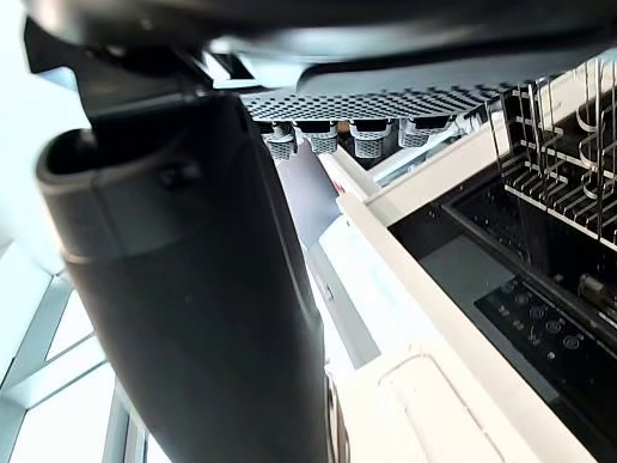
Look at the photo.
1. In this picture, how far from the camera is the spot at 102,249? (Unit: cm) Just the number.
5.3
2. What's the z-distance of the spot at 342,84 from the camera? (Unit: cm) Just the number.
6.1
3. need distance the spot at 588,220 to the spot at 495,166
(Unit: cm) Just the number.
19.9
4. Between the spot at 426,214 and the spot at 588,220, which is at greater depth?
spot at 426,214
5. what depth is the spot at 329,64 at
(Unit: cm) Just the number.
5.4
